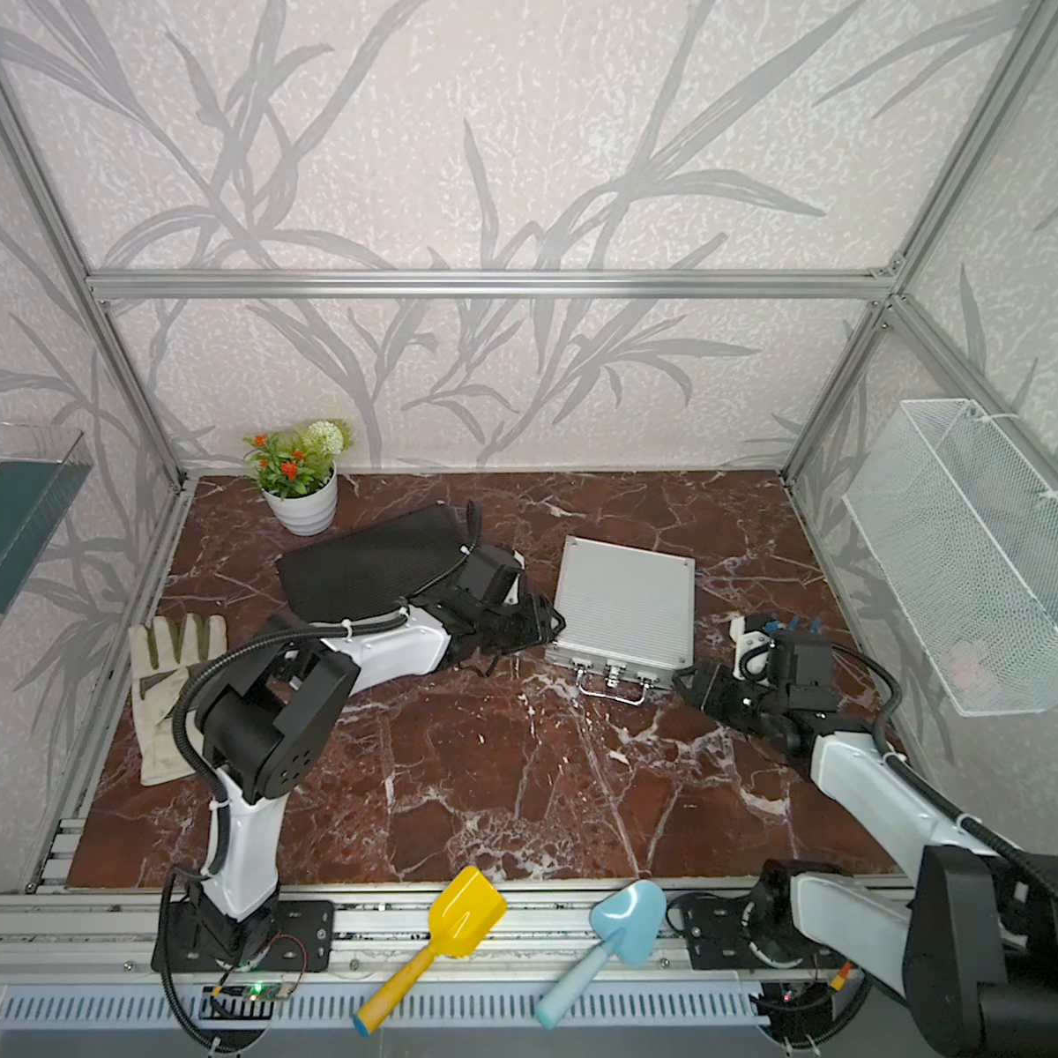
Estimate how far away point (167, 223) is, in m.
0.912
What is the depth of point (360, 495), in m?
1.201
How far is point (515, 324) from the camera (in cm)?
104.0
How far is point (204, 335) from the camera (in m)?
1.042
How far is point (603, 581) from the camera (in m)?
0.995
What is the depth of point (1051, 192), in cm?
74.1
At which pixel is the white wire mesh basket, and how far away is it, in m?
(1017, 596), 0.639 m
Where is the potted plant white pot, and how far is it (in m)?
(295, 468), 1.029 m
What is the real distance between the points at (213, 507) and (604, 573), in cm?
70.2
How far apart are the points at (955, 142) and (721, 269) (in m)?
0.299
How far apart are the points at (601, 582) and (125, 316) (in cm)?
84.8
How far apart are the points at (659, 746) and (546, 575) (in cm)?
32.2
